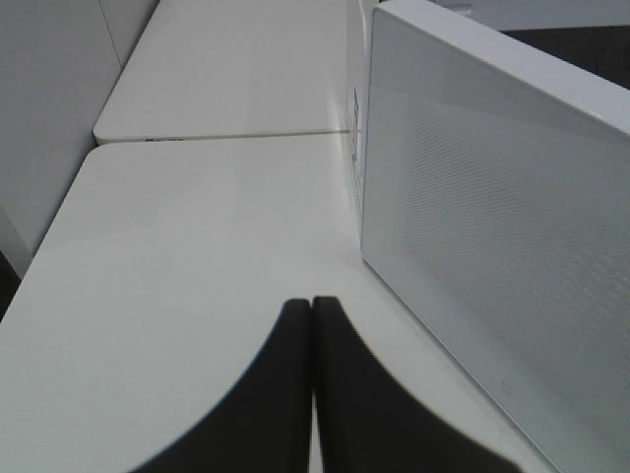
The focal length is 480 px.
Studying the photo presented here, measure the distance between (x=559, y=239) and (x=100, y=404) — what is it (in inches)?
14.10

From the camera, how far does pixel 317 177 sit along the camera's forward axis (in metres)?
0.59

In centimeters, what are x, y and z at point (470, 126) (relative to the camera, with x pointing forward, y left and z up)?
(28.8, -9.2, 5.2)

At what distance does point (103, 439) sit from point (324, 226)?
28.3 cm

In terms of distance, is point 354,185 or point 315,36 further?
point 315,36

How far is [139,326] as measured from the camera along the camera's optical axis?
447mm

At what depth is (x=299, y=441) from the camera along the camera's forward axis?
0.07 meters

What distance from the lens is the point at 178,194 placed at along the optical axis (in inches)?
22.88

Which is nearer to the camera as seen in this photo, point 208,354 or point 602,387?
point 602,387

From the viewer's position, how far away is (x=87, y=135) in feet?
2.16

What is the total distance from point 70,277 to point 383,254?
0.31 meters

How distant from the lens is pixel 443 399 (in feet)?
1.27

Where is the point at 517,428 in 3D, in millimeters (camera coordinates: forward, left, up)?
(368, -153, -160)

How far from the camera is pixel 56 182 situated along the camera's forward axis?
22.67 inches

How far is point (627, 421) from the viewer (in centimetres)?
26.6

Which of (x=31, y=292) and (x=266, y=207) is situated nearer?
(x=31, y=292)

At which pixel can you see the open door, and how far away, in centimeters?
[492,245], 31.0 centimeters

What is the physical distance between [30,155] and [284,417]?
0.55 m
